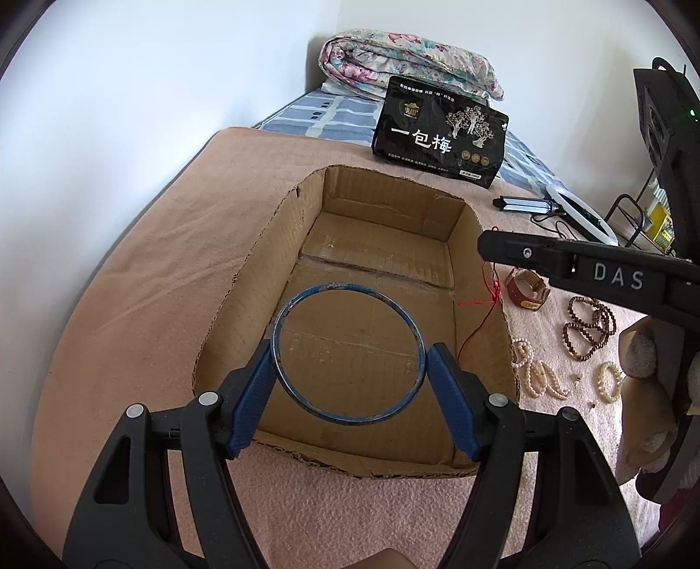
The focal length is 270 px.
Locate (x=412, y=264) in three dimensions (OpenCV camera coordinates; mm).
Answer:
(63, -11, 271)

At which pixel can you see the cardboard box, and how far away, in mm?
(280, 244), 213 mm

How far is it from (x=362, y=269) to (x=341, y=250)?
3.1 cm

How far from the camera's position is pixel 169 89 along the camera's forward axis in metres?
0.249

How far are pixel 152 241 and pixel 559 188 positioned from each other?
899 millimetres

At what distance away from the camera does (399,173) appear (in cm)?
41.9

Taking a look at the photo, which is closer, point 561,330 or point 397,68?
point 561,330

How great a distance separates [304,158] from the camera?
16.04 inches

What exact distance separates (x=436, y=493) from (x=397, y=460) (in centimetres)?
4.3

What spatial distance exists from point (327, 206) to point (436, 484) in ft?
0.962

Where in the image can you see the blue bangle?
(348, 353)

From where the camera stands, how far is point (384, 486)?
5.40 inches

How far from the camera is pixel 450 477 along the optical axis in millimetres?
95

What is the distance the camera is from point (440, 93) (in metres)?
0.362

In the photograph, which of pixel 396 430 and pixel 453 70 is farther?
pixel 453 70

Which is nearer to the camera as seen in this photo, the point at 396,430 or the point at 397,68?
the point at 396,430

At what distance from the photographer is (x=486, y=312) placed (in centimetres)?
18.6

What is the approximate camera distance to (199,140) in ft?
1.226

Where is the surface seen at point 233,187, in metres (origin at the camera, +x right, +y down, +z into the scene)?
(-0.158, -0.118, 0.326)
